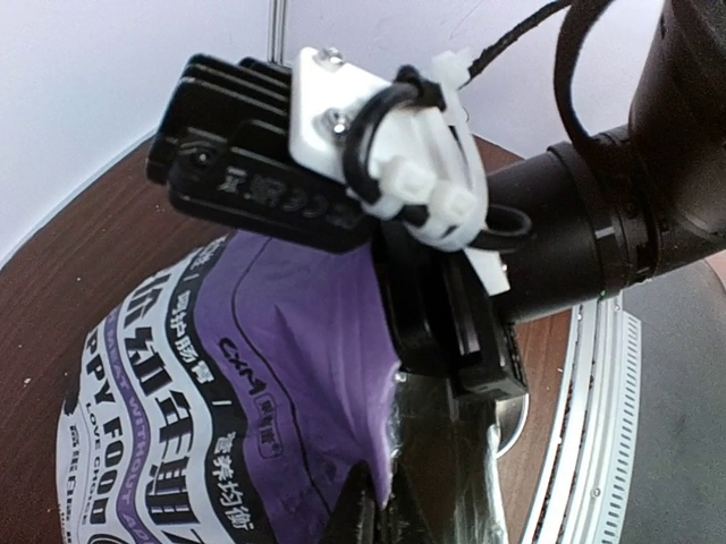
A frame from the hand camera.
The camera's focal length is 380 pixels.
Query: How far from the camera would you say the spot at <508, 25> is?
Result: 547 mm
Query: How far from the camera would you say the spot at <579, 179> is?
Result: 101 mm
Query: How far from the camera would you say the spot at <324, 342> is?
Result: 98 mm
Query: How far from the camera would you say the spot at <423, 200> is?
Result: 68 mm
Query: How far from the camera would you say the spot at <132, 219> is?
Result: 432 mm
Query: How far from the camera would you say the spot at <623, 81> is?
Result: 523 mm
